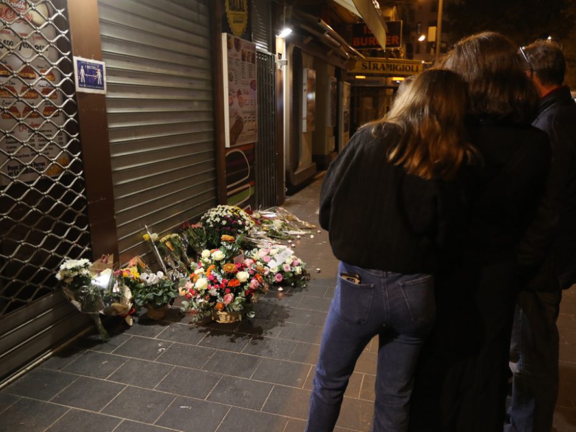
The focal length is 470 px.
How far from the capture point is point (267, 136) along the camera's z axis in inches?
349

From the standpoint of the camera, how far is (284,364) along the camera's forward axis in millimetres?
3682

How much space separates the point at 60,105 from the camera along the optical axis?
12.4 feet

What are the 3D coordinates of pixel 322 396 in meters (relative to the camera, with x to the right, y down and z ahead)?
(0.17, 0.88, 2.28)

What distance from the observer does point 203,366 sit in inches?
143

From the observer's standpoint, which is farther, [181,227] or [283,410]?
[181,227]

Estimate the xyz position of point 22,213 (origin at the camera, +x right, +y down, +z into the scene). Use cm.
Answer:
(-202, -2, 351)

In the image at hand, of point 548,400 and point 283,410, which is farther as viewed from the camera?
point 283,410

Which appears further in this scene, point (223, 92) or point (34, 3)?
point (223, 92)

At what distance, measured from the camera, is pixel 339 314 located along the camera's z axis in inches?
83.9

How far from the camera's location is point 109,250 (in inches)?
173

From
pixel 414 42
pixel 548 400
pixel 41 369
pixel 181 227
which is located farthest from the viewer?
pixel 414 42

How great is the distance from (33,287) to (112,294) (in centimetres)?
60

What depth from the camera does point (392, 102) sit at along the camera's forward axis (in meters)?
2.13

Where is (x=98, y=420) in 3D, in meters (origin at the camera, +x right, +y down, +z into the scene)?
(-1.21, 1.30, 2.95)

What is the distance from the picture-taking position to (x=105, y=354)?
3.77 m

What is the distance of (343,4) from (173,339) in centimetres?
581

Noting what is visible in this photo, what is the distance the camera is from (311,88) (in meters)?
12.5

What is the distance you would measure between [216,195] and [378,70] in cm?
1001

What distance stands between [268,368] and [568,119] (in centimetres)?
260

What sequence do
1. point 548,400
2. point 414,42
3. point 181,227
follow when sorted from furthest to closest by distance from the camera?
point 414,42
point 181,227
point 548,400

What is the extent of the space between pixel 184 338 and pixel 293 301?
1.31 metres

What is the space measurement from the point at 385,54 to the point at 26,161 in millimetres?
23970
